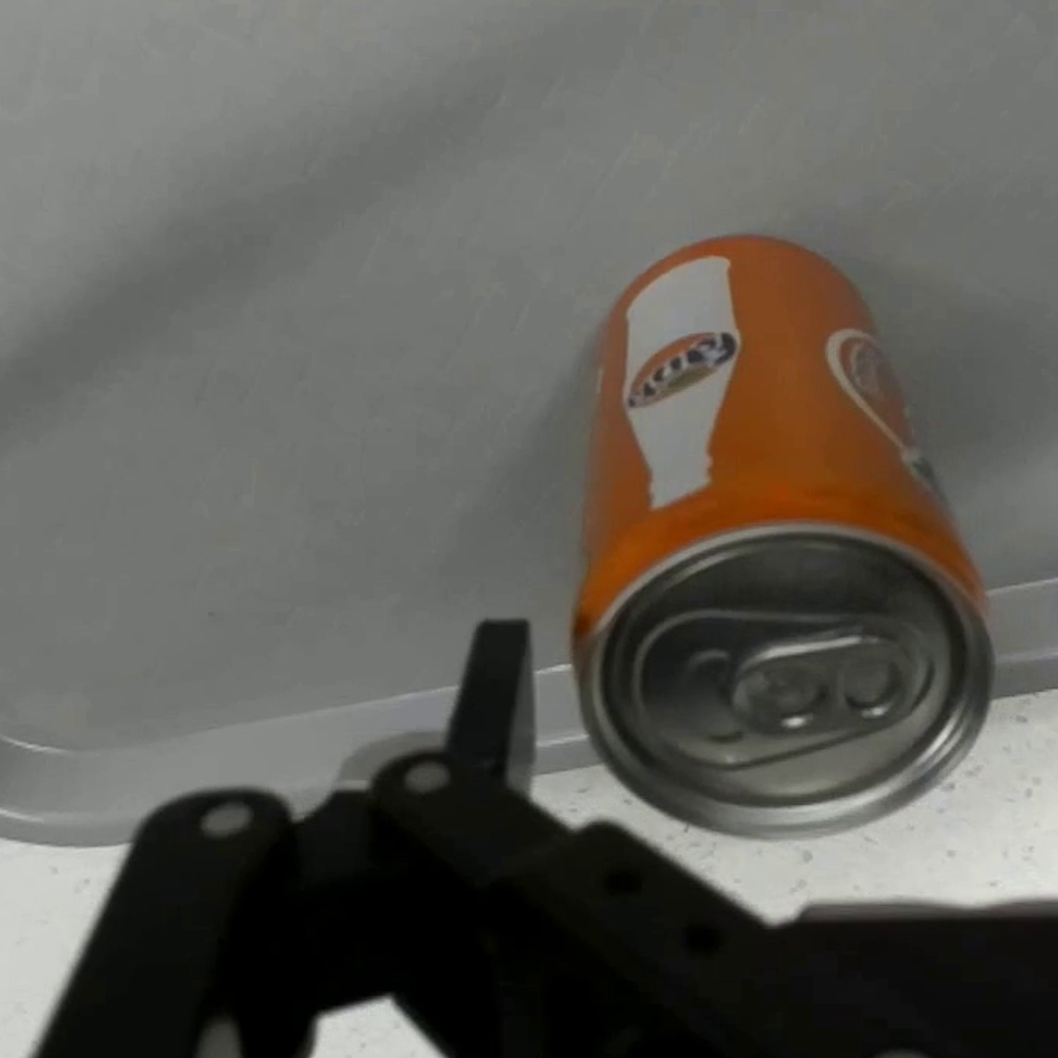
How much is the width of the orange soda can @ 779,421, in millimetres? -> Roughly 48 millimetres.
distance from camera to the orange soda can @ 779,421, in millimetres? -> Roughly 155 millimetres.
